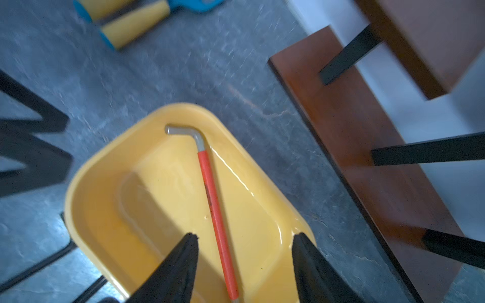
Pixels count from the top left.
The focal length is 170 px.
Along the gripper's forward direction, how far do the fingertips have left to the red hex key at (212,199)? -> 10.2 centimeters forward.
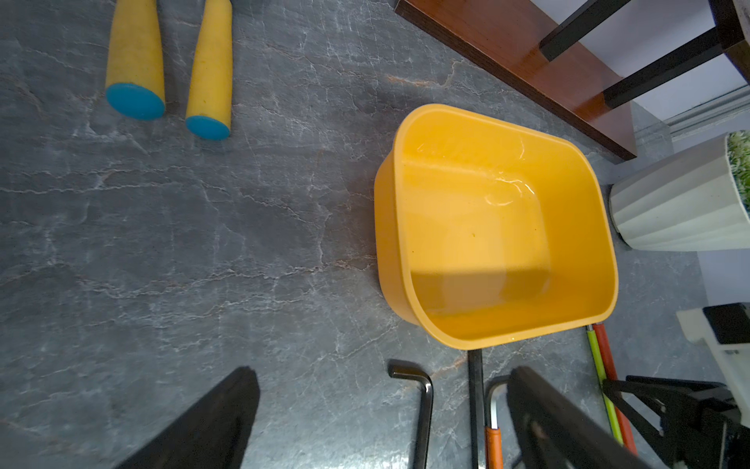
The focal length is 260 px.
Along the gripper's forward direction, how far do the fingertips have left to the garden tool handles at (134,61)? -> 10.8 centimeters forward.
